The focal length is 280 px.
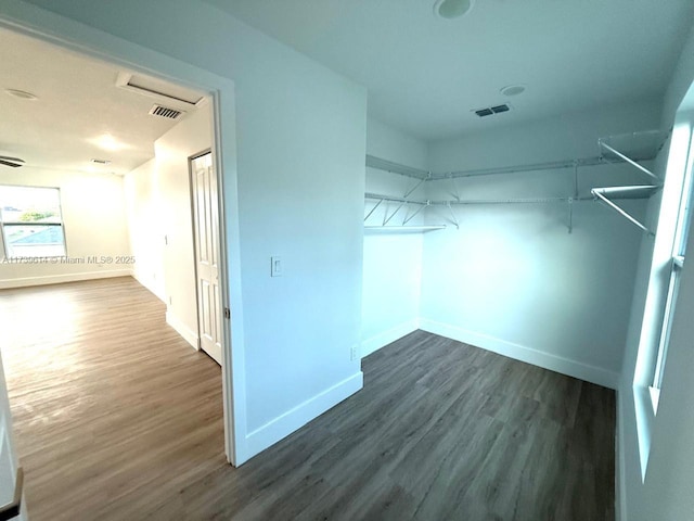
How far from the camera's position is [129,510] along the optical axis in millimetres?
1483

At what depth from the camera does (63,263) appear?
6359mm

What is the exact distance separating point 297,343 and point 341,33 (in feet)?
6.34

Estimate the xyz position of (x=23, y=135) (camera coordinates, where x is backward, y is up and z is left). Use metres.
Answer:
(-3.54, 1.56, 4.03)

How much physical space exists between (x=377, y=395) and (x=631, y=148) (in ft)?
9.56

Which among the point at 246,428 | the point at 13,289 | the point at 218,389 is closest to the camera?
the point at 246,428

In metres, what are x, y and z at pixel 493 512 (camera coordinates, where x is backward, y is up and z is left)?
(-1.50, -1.33, -0.78)

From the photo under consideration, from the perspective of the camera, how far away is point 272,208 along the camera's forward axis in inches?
69.4

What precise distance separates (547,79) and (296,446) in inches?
121

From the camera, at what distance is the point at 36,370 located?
2.77 meters

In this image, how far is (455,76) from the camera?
78.6 inches

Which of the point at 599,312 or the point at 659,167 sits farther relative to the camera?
the point at 599,312

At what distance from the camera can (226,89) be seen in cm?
148

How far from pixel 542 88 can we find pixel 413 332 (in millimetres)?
2846

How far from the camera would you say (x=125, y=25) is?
1.17 meters

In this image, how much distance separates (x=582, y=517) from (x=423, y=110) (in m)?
2.98

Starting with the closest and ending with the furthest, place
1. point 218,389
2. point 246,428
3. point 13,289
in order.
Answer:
1. point 246,428
2. point 218,389
3. point 13,289

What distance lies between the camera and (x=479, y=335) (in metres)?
3.39

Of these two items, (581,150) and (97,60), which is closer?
(97,60)

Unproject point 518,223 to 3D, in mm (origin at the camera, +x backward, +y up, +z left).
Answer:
(-3016, 396, -1820)

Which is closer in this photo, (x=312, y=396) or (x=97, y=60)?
(x=97, y=60)

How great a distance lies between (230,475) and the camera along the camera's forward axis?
5.56ft

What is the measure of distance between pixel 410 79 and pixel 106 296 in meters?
6.29
